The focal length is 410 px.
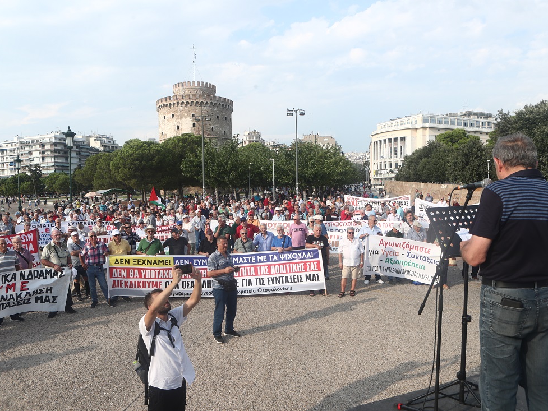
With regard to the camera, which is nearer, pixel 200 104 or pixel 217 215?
pixel 217 215

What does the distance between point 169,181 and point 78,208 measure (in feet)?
118

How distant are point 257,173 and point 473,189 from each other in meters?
50.8

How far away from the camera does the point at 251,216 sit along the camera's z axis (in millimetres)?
16083

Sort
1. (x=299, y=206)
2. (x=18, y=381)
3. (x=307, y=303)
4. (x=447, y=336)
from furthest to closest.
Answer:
(x=299, y=206), (x=307, y=303), (x=447, y=336), (x=18, y=381)

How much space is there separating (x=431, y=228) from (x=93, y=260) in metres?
7.51

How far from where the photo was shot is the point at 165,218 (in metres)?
17.2

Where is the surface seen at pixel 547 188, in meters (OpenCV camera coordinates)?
(1.69, -0.10, 2.51)

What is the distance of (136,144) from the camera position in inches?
2222

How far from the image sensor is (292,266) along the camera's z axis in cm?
945

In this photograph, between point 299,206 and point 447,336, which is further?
point 299,206

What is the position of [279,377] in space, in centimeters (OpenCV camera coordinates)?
(7, 223, 528)

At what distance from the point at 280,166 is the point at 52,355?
45.8 m

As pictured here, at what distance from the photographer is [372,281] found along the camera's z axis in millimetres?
10902

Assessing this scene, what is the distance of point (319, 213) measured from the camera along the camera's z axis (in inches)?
669

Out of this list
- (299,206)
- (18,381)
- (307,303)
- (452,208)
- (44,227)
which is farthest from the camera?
(299,206)

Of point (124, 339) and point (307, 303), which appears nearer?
point (124, 339)

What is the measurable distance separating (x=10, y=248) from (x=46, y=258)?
2.42 feet

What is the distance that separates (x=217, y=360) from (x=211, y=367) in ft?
0.75

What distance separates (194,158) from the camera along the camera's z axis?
172ft

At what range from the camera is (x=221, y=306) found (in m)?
6.65

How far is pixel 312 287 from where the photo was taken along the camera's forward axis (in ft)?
30.6

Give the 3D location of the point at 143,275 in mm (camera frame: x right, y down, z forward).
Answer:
(-2962, 1589, 9233)
